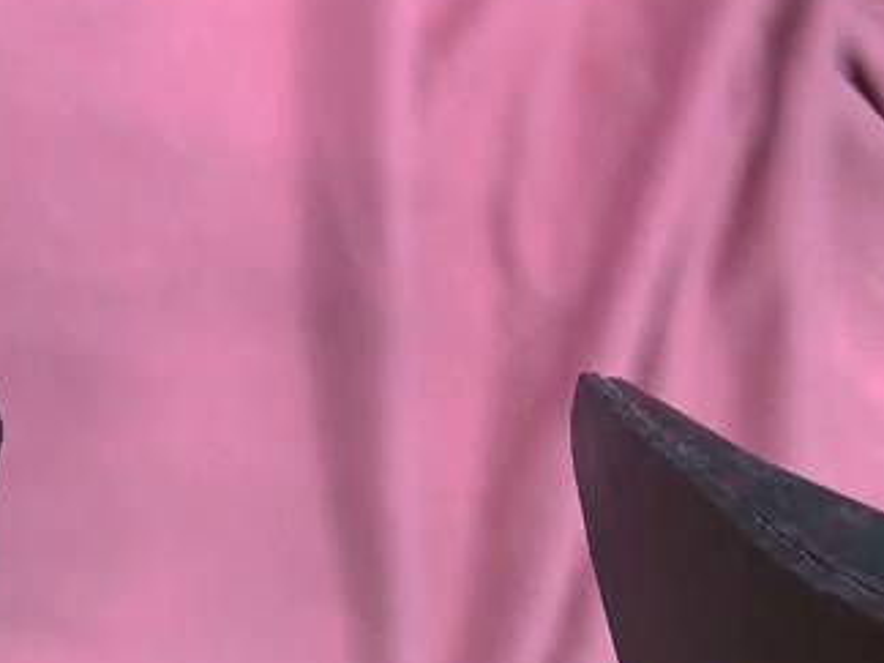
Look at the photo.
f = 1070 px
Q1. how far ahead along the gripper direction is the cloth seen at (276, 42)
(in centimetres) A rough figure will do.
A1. 11 cm

